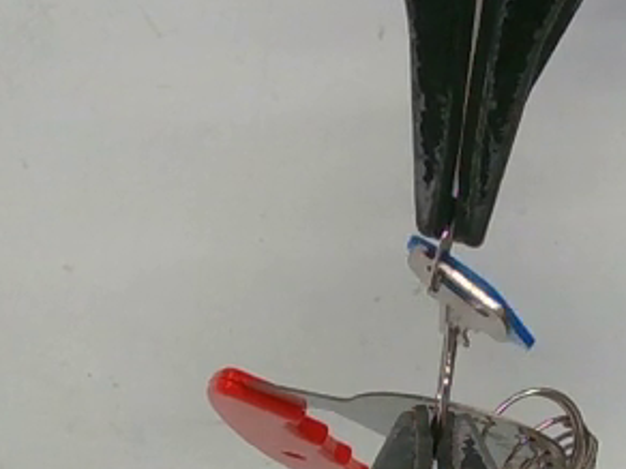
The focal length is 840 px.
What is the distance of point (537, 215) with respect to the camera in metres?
0.409

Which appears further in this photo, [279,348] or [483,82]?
[279,348]

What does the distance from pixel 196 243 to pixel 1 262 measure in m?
0.112

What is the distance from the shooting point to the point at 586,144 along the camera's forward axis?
42.2 centimetres

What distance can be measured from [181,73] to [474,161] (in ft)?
1.317

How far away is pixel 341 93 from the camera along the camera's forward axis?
18.84 inches

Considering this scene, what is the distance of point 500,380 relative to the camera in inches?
14.69

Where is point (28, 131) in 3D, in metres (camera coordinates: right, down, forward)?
(-0.162, -0.058, 0.525)

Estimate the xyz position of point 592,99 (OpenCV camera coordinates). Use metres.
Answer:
(0.147, -0.071, 0.433)

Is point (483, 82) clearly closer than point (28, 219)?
Yes

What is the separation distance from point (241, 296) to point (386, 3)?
0.644ft

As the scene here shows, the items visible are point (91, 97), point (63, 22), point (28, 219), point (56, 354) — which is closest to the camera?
point (56, 354)

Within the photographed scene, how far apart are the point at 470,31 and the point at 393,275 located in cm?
29.6

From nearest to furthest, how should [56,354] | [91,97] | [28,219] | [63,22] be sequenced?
[56,354]
[28,219]
[91,97]
[63,22]

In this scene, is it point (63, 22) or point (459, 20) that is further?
point (63, 22)

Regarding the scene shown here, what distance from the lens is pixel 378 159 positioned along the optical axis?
45.2 cm

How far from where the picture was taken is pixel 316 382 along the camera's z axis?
399 millimetres

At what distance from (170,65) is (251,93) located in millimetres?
58

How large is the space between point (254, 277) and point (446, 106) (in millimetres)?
313

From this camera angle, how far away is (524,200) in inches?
16.33

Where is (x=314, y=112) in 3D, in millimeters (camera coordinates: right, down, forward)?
(2, -66, 477)

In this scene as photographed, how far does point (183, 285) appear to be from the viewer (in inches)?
17.53

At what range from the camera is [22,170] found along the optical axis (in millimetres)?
513
